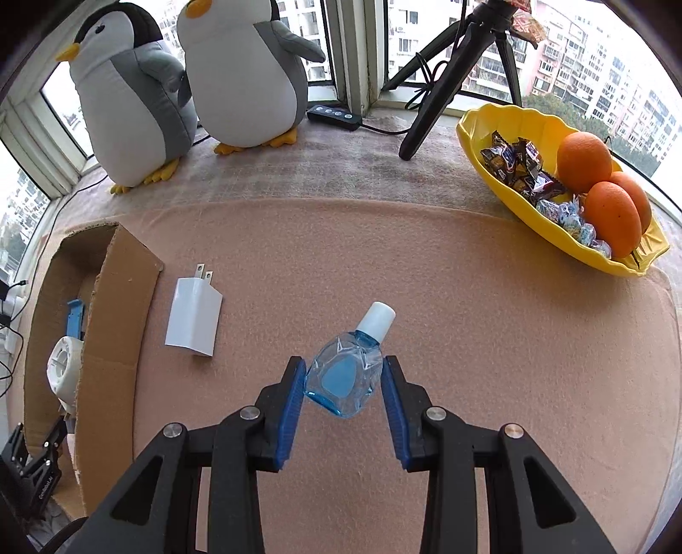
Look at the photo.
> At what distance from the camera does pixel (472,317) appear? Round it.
around 6 in
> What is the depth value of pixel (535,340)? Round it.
around 6 in
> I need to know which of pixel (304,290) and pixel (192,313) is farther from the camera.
pixel (304,290)
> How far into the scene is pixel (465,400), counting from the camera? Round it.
around 6 in
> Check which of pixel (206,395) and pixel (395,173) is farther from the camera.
pixel (395,173)
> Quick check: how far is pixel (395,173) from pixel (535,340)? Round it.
around 7 in
